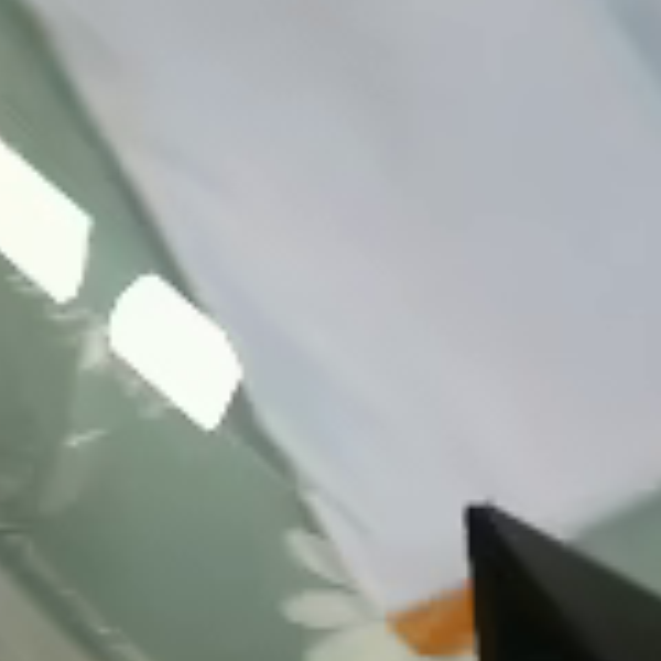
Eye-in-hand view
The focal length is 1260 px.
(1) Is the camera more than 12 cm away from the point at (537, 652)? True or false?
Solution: true
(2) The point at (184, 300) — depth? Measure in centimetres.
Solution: Somewhere near 46.5 cm.
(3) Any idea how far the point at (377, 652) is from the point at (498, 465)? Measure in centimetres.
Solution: They're about 9.0 cm apart.
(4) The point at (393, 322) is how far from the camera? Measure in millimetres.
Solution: 420 mm from the camera.
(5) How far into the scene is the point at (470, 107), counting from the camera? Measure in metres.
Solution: Around 0.382 m.
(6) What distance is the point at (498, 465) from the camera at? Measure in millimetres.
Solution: Around 412 mm.
